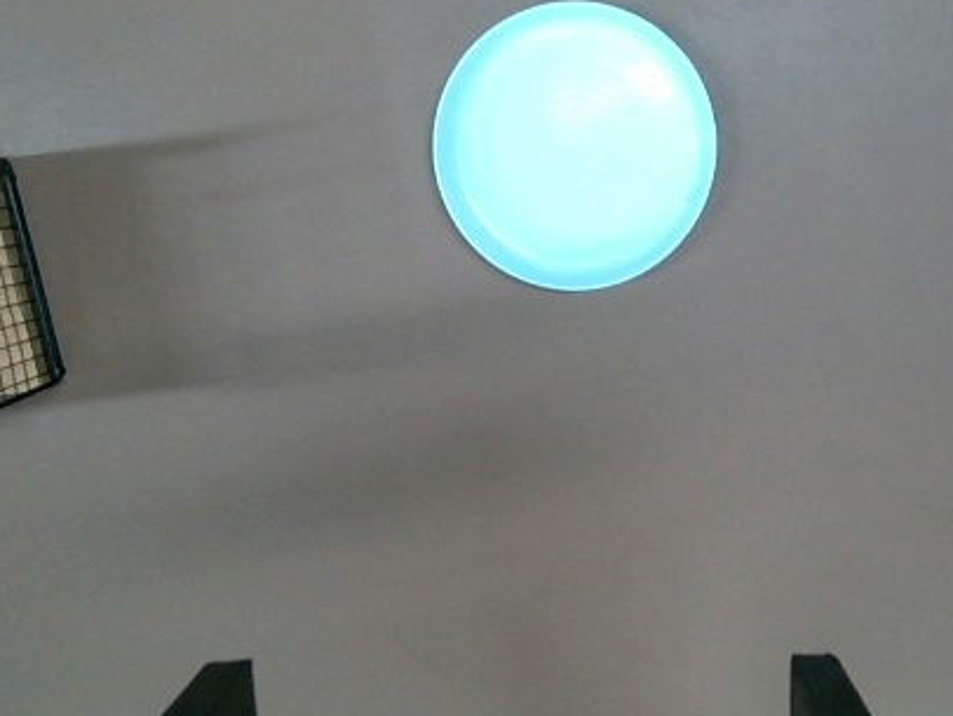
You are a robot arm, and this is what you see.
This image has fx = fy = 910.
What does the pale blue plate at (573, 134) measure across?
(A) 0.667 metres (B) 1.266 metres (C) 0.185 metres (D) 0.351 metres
C
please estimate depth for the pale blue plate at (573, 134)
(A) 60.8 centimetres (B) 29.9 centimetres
A
